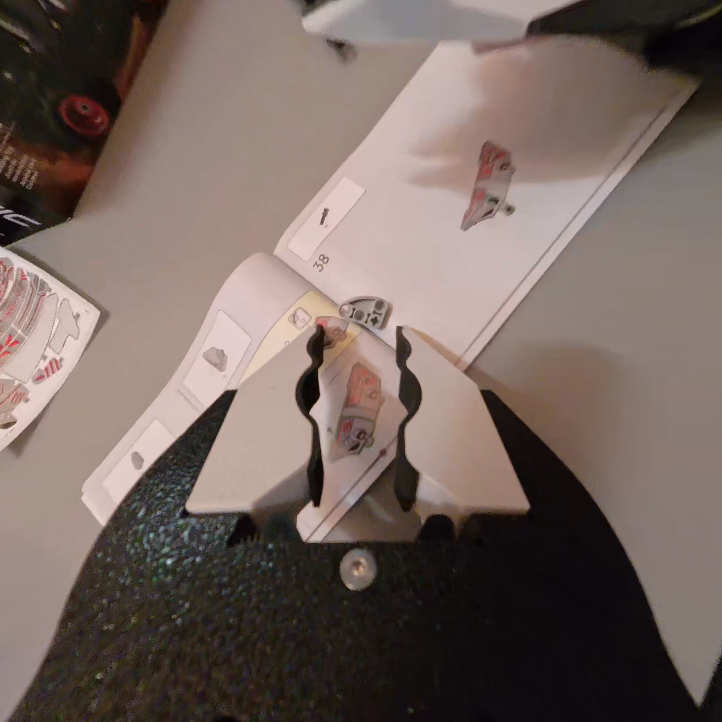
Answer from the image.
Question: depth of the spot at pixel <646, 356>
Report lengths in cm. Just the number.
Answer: 14.3

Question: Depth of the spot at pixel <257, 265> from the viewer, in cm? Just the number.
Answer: 16.5

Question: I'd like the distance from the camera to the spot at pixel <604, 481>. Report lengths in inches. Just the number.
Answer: 5.6

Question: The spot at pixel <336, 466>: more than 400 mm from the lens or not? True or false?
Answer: false

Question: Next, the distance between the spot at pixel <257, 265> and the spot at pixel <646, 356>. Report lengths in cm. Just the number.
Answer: 19.9

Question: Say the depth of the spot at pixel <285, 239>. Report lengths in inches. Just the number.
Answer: 7.1

